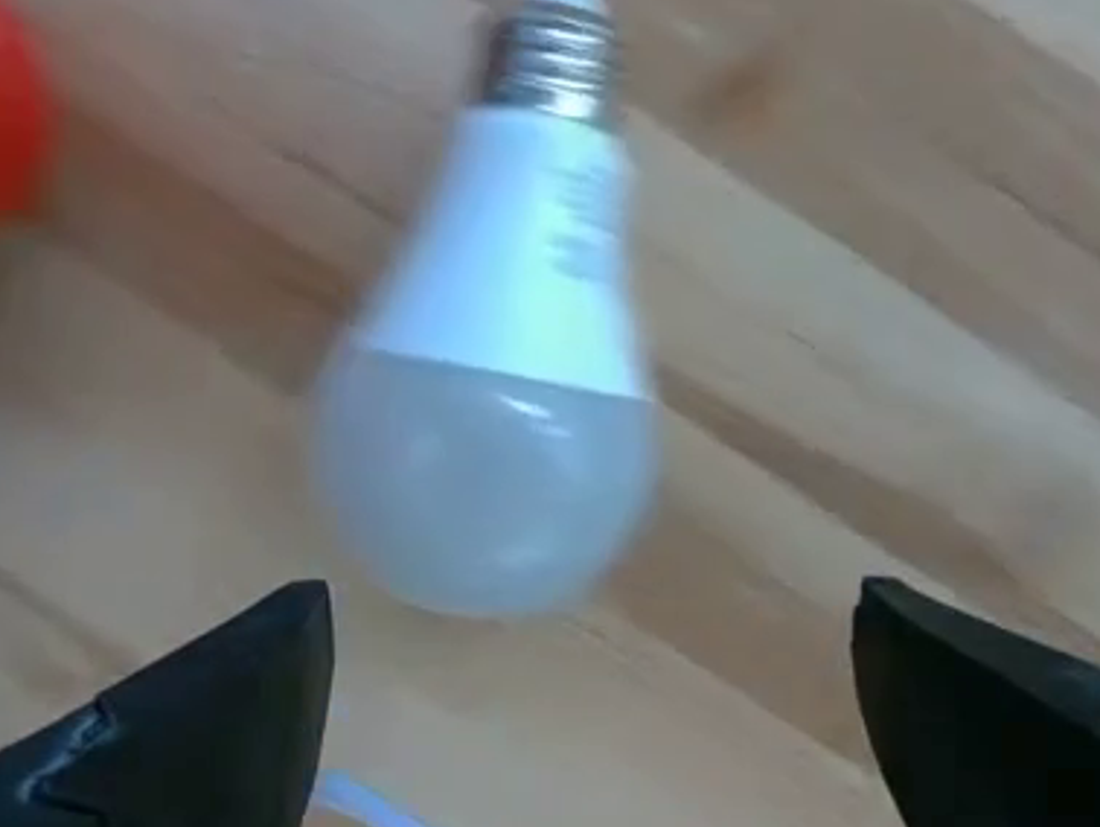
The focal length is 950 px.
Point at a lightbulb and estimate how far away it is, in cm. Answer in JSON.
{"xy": [496, 382], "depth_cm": 14.5}
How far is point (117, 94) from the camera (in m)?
0.193
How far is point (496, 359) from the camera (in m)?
0.145
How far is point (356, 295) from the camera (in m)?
0.197
